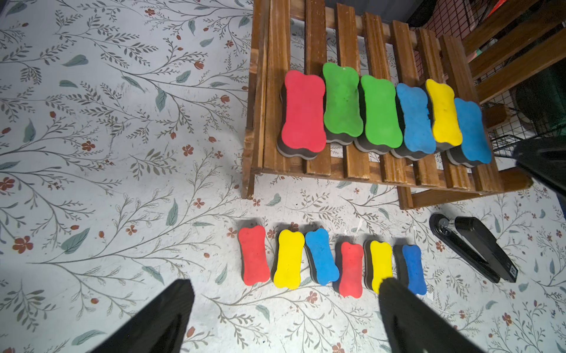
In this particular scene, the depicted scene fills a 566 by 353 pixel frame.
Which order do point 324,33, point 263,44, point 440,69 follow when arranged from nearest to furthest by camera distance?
point 263,44
point 324,33
point 440,69

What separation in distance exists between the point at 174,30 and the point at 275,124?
32.3 cm

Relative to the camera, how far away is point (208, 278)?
10.43 inches

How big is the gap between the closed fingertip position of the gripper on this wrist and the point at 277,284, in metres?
0.190

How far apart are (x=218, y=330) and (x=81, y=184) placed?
25.2 cm

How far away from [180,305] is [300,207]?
24.5 centimetres

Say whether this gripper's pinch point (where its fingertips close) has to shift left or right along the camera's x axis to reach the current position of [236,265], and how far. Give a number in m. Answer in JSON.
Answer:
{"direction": "left", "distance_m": 0.065}

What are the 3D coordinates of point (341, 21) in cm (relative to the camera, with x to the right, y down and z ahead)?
(6.9, -17.1, 23.3)

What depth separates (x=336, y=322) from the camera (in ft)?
0.940

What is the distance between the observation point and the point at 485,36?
0.863ft

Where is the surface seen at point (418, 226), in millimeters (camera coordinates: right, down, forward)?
(249, 86, 363)

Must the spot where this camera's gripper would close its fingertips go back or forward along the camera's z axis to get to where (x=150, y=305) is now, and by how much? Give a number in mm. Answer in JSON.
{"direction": "back", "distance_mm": 21}

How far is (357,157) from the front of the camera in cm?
19.2

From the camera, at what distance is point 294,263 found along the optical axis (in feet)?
0.906

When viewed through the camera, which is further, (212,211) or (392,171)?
(212,211)

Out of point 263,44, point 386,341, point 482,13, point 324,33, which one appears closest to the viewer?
point 263,44

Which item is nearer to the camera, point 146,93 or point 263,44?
point 263,44

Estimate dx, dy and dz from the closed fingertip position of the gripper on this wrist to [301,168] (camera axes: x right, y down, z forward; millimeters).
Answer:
(17, -57, 84)

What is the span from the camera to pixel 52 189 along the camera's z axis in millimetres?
251

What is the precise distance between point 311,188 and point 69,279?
1.081 ft

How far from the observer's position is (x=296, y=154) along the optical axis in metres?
0.167

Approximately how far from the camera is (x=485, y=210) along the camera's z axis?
410 millimetres

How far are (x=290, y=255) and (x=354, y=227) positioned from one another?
12.5cm

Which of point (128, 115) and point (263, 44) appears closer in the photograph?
point (263, 44)

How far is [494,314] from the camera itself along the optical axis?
0.350m

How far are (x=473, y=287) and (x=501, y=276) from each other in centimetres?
4.9

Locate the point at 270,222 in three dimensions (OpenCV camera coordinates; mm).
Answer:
(-19, 66, 303)
